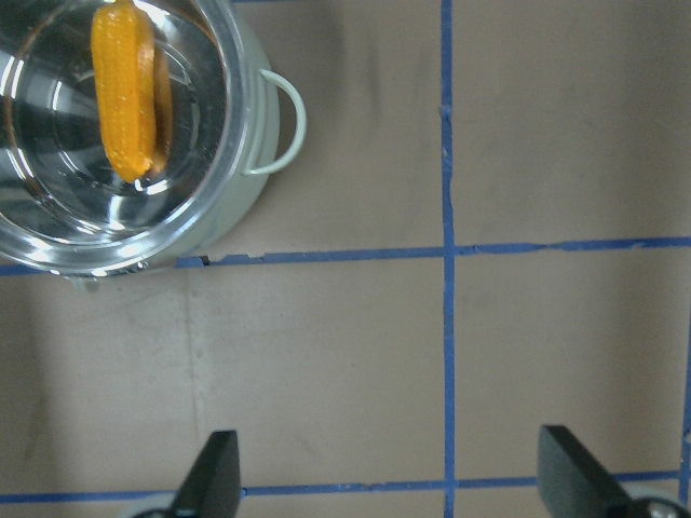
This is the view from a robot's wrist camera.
How far from the camera would you say the surface at <618, 183> is?
approx. 46.3 cm

Can you see the corn?
yes

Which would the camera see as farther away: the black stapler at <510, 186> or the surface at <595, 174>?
black stapler not found

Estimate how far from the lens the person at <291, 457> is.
person not found

How far into the scene is the surface at <261, 475>, counting from the camera?
approx. 49.9 cm

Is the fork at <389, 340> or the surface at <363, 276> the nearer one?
no fork in view

